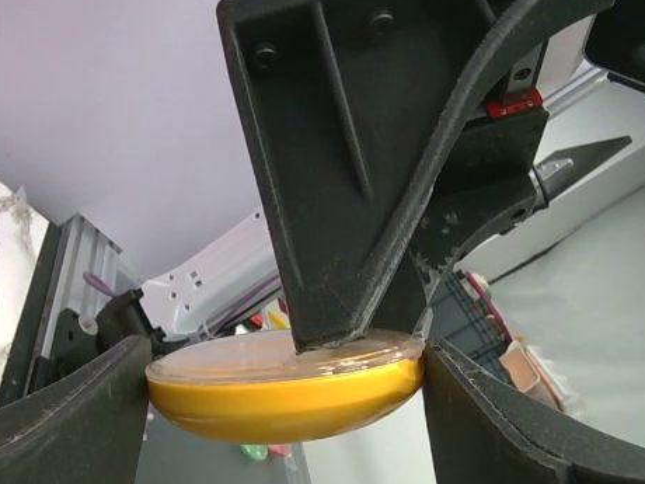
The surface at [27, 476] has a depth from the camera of 7.8 centimeters.
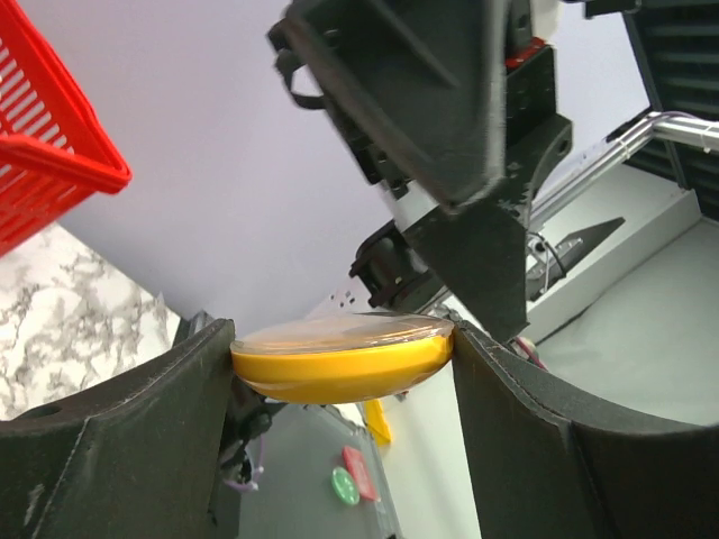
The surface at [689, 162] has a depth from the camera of 280.1 centimeters.
